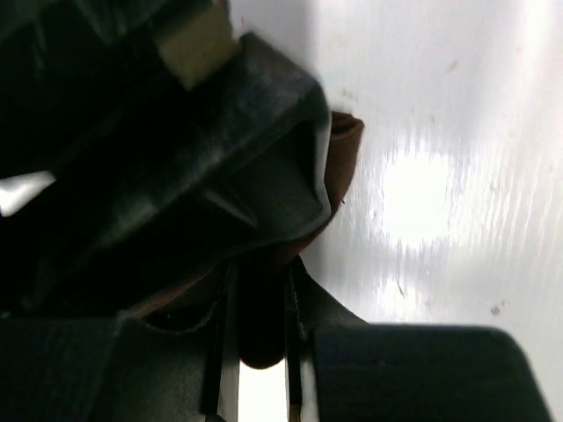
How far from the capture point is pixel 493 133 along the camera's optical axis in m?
0.132

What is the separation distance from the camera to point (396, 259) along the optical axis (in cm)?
15.0

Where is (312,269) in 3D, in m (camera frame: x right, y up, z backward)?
(0.015, -0.026, -0.157)

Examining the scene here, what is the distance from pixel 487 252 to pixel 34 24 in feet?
0.529

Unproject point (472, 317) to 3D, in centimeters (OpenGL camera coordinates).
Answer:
(8.6, -4.7, -15.2)

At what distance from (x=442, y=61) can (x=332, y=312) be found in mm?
106

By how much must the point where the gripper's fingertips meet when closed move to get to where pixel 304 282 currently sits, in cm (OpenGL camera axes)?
(1.3, -0.3, 4.8)

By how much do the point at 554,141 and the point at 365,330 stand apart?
142 mm

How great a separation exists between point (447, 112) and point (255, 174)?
9.7 cm

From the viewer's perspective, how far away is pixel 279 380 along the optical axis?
6.85 inches

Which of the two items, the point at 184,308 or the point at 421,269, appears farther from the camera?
the point at 421,269

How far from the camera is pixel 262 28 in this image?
134 mm

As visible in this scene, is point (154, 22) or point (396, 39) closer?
point (154, 22)

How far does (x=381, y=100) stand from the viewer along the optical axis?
0.443 feet

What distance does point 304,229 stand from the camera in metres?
0.107

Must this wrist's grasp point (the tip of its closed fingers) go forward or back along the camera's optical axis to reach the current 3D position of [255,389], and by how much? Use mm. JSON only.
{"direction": "forward", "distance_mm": 28}

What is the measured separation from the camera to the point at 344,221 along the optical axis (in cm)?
14.9

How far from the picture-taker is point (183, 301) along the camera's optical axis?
0.086 metres

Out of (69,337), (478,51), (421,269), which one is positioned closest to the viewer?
(69,337)

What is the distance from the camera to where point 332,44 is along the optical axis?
0.132 meters

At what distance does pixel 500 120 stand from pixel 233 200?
116 millimetres

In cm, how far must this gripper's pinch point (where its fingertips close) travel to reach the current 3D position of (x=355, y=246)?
3.9

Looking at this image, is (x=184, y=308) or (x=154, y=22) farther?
(x=184, y=308)

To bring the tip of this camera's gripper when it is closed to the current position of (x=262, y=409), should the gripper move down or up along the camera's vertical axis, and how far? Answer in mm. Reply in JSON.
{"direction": "down", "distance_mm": 86}

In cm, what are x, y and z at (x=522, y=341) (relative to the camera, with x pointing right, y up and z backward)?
(10.8, -5.7, -15.2)

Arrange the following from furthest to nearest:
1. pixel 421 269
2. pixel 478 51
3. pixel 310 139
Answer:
1. pixel 421 269
2. pixel 478 51
3. pixel 310 139
